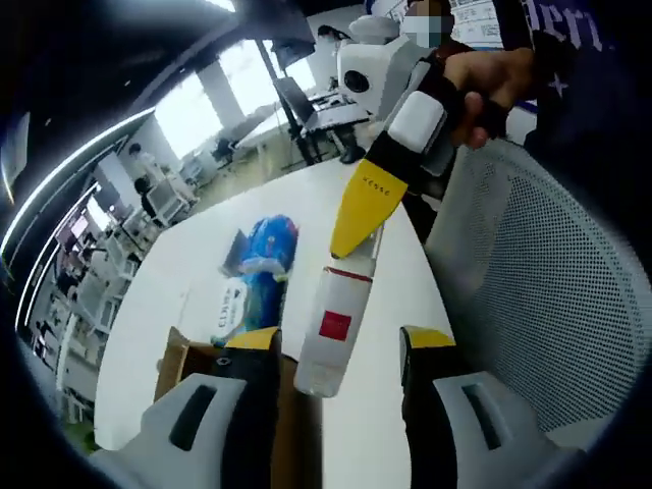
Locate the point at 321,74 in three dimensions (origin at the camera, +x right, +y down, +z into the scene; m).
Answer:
(-0.299, -3.538, 3.739)

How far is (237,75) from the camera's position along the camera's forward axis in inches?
140.77

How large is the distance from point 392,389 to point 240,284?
27.5 cm

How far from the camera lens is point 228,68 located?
3.411 m

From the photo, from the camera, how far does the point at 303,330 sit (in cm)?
31.2

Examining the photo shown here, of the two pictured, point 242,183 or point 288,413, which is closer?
point 288,413

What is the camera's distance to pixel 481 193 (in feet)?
0.703

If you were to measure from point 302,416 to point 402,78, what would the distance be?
1.216ft

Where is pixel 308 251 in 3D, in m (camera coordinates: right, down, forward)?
(-0.055, 0.028, 0.438)

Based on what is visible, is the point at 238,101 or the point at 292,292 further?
the point at 238,101

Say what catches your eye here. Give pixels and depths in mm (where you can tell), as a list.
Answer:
- white bottle (330, 331): 106 mm
- grey mesh chair (541, 294)
- blue packs (267, 250): 398 mm

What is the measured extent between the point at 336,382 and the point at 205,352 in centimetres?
26.1

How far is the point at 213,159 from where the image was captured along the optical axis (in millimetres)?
4012

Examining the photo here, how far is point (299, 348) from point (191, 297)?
353mm

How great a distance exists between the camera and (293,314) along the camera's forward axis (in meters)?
0.339

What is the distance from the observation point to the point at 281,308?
0.355 m

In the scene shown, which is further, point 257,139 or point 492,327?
point 257,139

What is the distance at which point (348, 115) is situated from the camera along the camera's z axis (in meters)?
0.763
